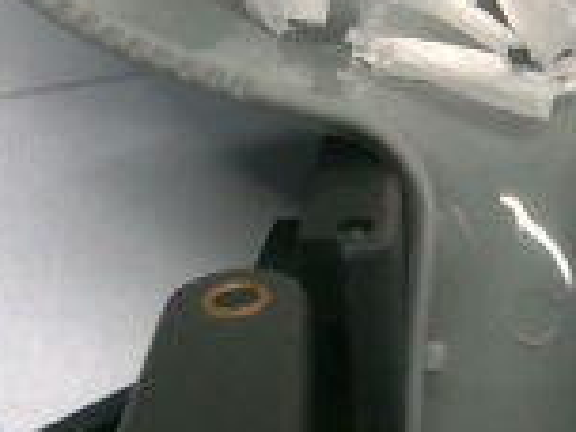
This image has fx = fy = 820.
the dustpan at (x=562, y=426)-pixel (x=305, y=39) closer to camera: The dustpan at (x=562, y=426)
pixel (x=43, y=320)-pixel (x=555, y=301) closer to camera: Pixel (x=555, y=301)
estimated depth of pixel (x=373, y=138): 8.4 cm
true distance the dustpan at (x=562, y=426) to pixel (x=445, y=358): 1.3 cm
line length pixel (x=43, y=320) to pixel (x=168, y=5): 4.5 cm
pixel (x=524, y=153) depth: 9.0 cm
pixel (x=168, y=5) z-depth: 9.8 cm
